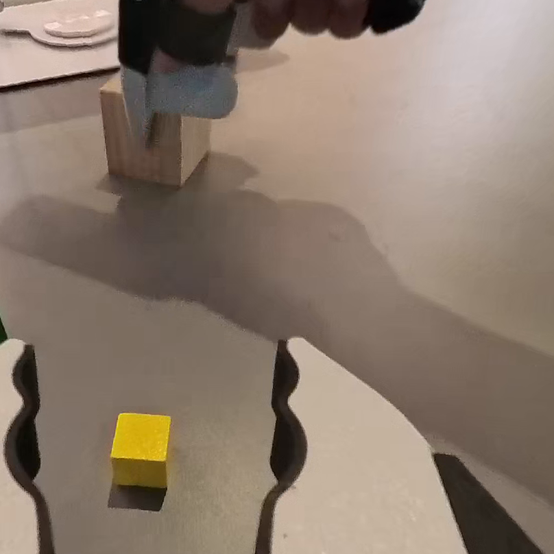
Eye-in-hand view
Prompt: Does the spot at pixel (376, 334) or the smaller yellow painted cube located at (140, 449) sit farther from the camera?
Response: the spot at pixel (376, 334)

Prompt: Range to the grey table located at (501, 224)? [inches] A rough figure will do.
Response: 14 in

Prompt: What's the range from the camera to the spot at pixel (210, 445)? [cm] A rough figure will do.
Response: 21 cm

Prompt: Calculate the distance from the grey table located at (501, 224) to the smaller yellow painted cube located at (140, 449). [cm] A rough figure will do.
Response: 25 cm

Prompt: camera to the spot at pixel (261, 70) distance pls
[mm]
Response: 485 mm

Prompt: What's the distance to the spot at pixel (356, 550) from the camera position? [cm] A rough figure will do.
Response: 7 cm

